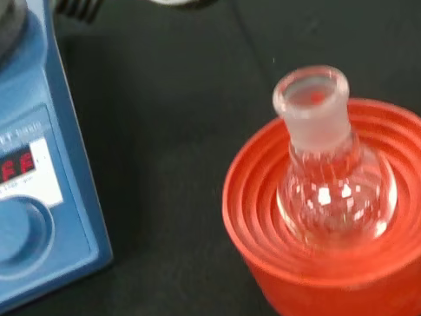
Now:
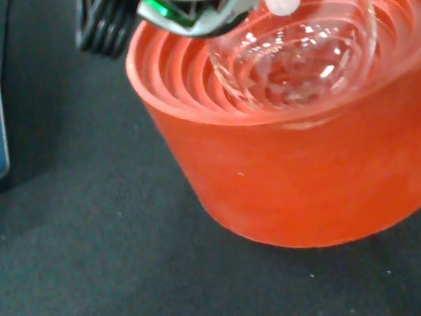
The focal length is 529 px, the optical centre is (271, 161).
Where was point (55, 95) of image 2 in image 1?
[131, 180]
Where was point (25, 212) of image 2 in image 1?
[128, 291]
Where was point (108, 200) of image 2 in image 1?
[192, 285]
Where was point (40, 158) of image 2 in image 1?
[130, 241]
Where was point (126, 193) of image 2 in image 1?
[205, 280]
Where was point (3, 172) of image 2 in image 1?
[109, 259]
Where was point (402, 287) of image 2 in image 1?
out of view
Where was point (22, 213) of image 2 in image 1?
[125, 291]
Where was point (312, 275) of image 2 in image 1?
out of view
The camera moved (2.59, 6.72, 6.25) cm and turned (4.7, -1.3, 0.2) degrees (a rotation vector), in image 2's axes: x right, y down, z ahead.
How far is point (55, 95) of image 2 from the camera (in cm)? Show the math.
Same point in image 1: (131, 180)
Lens distortion: small
Corrected for the turn = (131, 180) rotated by (-4.7, 1.3, -0.2) degrees = (143, 224)
Disparity in y = 224 − 95 = 129 px
Pixels from centre = 224 − 161 = 63 px
Depth = (focal length × move down − pixels from centre × move ahead) ÷ disparity = (529 × 6.72 − 63 × 6.25) ÷ 129 = (3554.88 − 393.75) ÷ 129 = 3161.13 ÷ 129 = 24.5 cm
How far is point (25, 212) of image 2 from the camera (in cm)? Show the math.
Same point in image 1: (128, 291)
Lens distortion: small
Corrected for the turn = (128, 291) rotated by (-4.7, 1.3, -0.2) degrees = (138, 338)
Disparity in y = 338 − 212 = 126 px
Pixels from centre = 338 − 161 = 177 px
Depth = (focal length × move down − pixels from centre × move ahead) ÷ disparity = (529 × 6.72 − 177 × 6.25) ÷ 126 = (3554.88 − 1106.25) ÷ 126 = 2448.63 ÷ 126 = 19.4 cm
